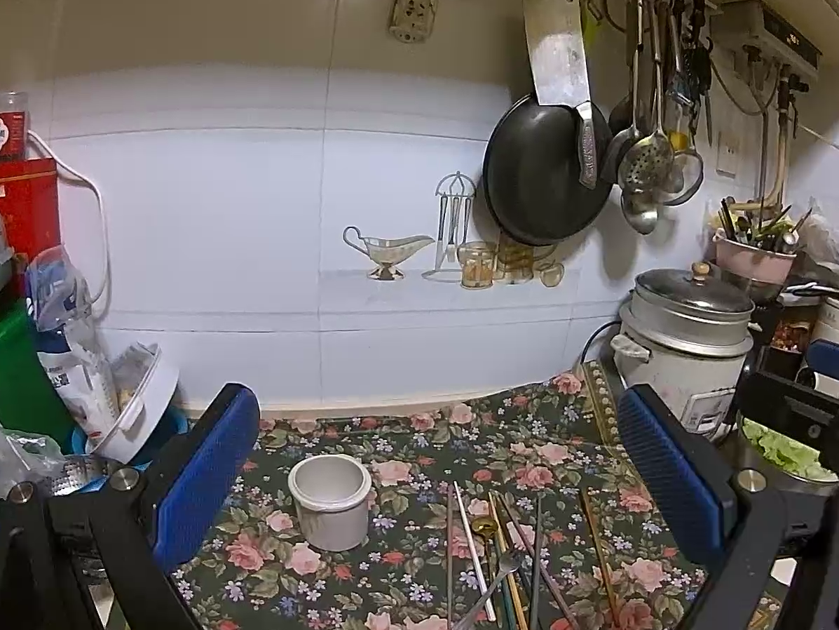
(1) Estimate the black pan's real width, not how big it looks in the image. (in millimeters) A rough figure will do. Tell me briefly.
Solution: The black pan is roughly 147mm across.
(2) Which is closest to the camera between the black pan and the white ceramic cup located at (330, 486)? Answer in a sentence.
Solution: Comparing the black pan and the white ceramic cup located at (330, 486), the smaller distance from the camera belongs to the white ceramic cup.
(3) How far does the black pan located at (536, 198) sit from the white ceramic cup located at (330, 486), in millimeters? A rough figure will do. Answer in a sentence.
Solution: The vector from the white ceramic cup located at (330, 486) to the black pan located at (536, 198) has a length of 469mm.
